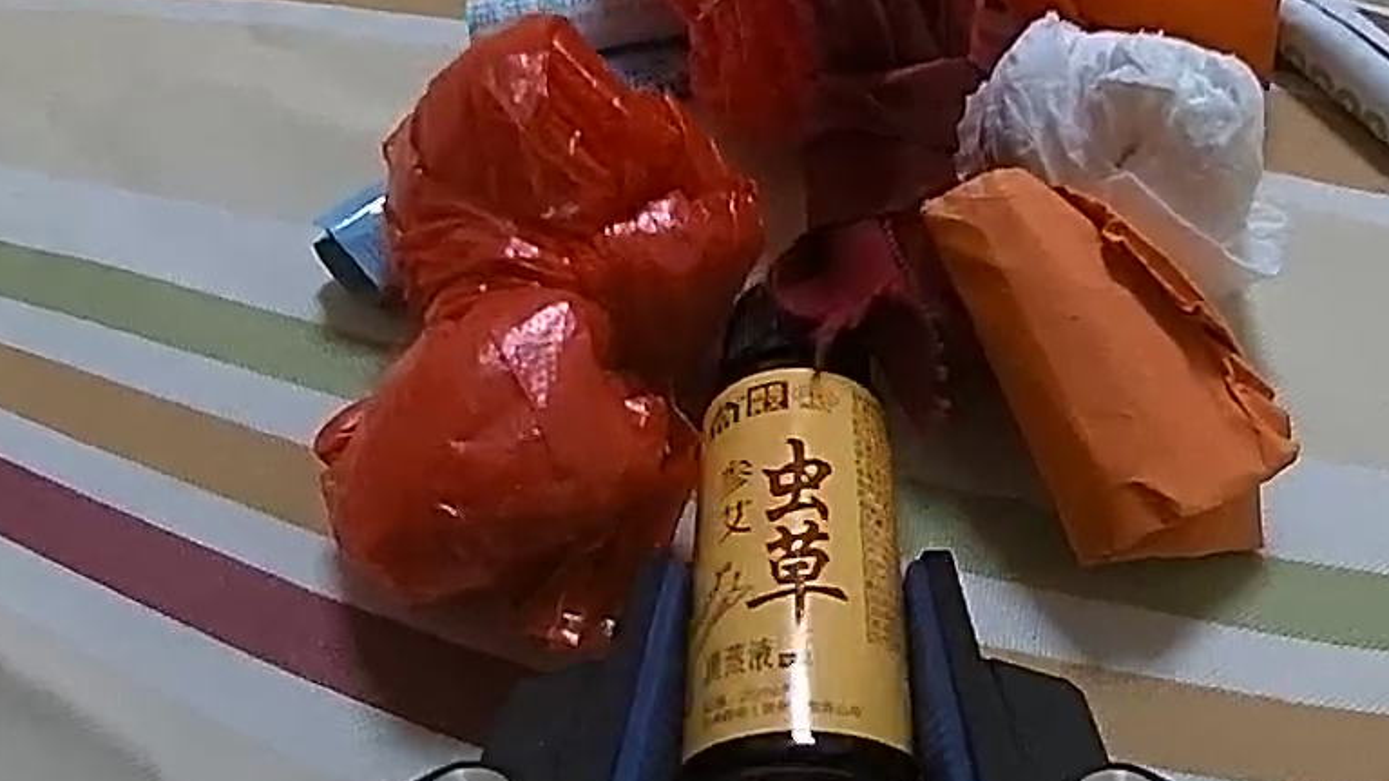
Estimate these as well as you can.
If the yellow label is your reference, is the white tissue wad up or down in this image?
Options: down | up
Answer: up
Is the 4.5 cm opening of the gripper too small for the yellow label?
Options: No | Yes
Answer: No
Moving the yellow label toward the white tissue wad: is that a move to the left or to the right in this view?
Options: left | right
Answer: right
